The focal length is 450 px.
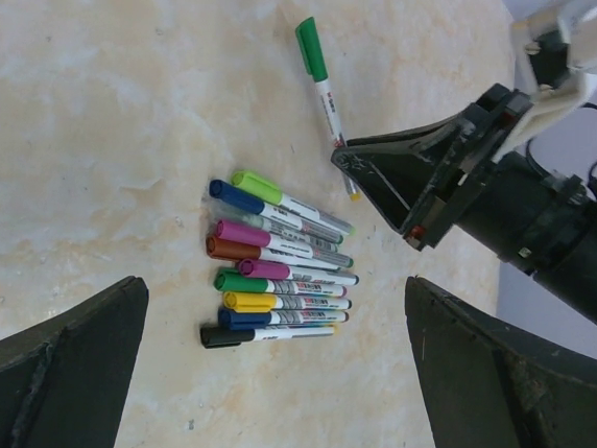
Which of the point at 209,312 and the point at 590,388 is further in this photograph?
the point at 209,312

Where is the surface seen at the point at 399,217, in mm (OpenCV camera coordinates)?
(71, -4, 324)

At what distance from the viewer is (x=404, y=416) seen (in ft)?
1.637

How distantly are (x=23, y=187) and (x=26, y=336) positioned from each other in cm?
13.8

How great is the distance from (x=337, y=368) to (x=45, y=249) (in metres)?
0.272

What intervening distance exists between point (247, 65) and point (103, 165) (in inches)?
5.01

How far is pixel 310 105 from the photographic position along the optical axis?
35.9 centimetres

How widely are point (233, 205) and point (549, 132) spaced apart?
2.264ft

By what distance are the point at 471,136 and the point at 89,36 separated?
0.205 m

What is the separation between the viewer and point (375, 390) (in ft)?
1.476

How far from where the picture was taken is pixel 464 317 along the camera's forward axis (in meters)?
0.107

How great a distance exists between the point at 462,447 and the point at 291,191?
0.255m

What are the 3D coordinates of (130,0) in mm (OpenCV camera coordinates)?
(-91, -121, 240)

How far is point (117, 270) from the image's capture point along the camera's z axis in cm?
23.8

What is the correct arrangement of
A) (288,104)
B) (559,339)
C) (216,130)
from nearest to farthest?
(216,130), (288,104), (559,339)

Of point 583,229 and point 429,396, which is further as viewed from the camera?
point 583,229

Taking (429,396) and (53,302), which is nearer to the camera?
(429,396)

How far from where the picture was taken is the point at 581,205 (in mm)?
256

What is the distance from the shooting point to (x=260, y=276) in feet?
0.992

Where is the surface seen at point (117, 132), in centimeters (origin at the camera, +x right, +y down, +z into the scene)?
(-9.7, -4.9, 23.6)

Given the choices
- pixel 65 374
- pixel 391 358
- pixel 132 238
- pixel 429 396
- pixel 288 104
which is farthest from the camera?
pixel 391 358

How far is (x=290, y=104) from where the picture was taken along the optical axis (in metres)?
0.341

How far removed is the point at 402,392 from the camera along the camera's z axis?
49.4 centimetres
